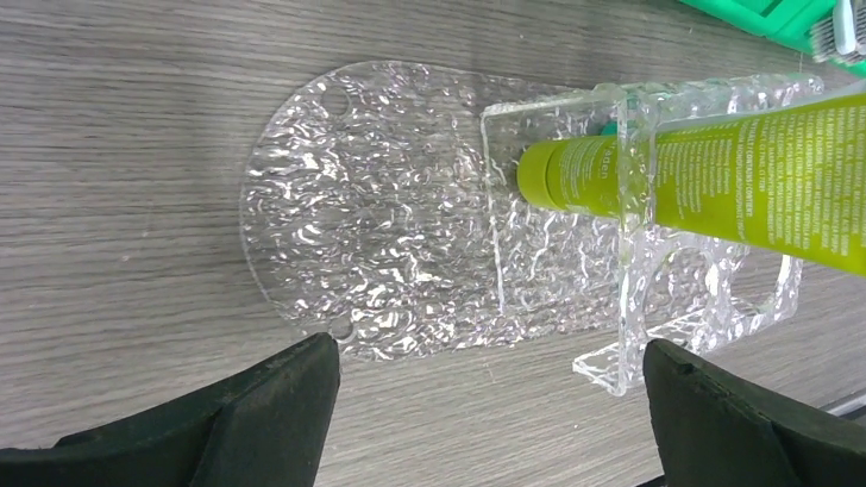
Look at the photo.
Input: How far is it, along the gripper's heading, from the fingertips to the yellow-green tube?
Output: 0.016 m
Input: What's the sideways correction so the jaws line up with the yellow-green tube?
(1) 0.084 m left
(2) 0.084 m right
Output: 2
